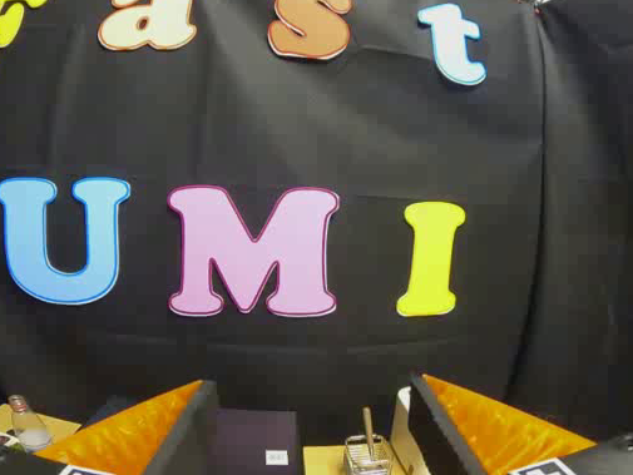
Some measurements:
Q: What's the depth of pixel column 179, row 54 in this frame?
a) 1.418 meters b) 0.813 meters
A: b
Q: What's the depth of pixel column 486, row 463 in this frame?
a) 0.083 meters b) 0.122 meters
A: a
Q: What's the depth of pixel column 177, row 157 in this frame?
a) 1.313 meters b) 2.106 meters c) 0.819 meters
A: c
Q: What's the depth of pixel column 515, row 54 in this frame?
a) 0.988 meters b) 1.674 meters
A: a
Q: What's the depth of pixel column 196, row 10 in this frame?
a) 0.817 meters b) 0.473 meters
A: a
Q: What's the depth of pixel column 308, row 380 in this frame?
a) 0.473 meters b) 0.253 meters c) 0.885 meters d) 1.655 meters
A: c
